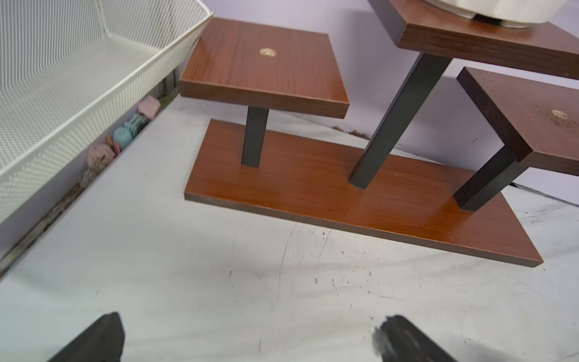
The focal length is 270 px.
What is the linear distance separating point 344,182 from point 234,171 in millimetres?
158

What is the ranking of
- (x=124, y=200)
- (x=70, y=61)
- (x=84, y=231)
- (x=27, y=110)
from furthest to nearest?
(x=124, y=200) > (x=84, y=231) > (x=70, y=61) > (x=27, y=110)

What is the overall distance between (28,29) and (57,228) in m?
0.19

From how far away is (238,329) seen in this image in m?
0.26

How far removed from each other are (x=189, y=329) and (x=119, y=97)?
0.658ft

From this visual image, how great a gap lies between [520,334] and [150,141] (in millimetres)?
511

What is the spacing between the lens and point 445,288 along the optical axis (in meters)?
0.35

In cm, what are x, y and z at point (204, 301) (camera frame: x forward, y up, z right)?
(26.5, -11.4, -8.7)

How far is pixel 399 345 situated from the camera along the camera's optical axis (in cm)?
10.0

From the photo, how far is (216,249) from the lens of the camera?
304 millimetres

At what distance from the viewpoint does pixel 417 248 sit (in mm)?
375

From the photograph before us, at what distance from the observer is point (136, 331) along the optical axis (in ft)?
0.76

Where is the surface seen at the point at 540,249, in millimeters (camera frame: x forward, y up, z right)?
(427, -90, 347)

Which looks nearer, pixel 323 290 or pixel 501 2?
pixel 501 2

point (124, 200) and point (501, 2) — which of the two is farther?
point (124, 200)

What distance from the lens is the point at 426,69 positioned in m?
0.28

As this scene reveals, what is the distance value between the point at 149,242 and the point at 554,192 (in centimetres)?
63.8

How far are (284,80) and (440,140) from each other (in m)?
0.35

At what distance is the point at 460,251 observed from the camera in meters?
0.38

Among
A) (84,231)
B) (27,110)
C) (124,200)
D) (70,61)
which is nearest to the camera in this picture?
(27,110)

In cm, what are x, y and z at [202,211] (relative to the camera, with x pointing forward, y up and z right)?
(33.0, -3.7, -11.1)

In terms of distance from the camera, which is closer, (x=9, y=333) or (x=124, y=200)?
(x=9, y=333)

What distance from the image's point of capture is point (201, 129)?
0.42m
